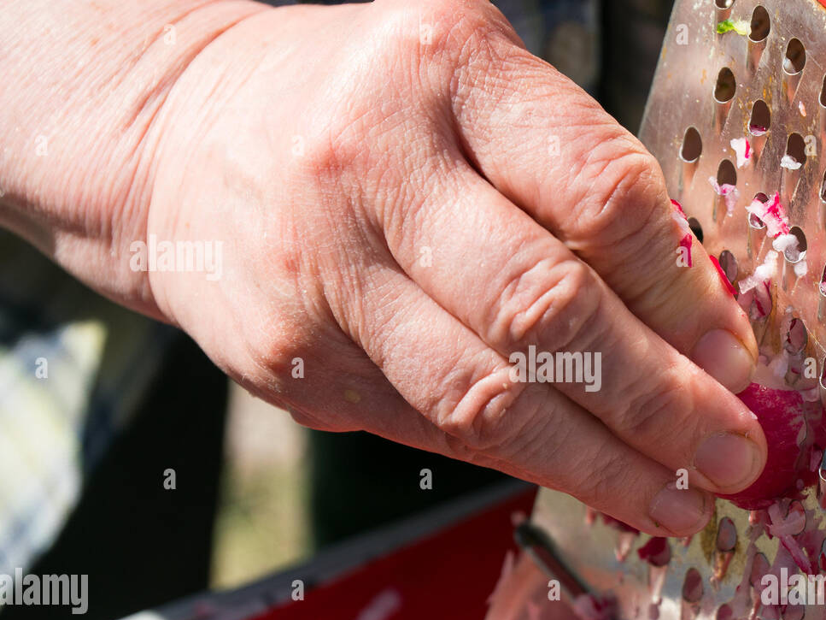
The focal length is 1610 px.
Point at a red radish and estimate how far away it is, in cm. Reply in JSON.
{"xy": [782, 445], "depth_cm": 31.4}
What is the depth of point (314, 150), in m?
0.30
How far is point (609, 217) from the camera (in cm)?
29.3
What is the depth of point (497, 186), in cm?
30.2
